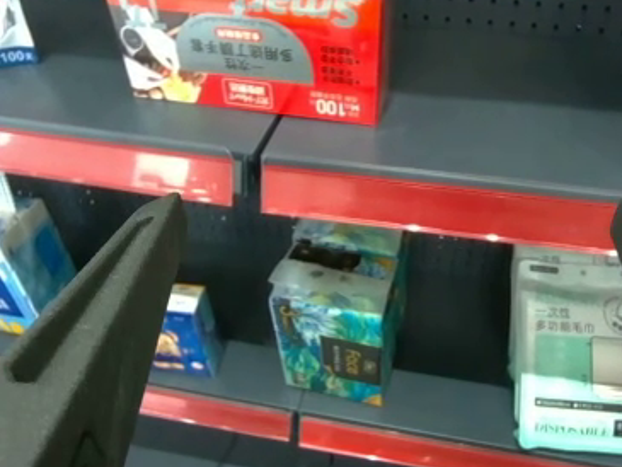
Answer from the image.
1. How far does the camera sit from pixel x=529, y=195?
It's roughly 414 mm from the lens.
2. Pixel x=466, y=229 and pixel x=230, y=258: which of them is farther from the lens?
Pixel x=230, y=258 is farther.
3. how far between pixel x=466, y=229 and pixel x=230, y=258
About 503 mm.
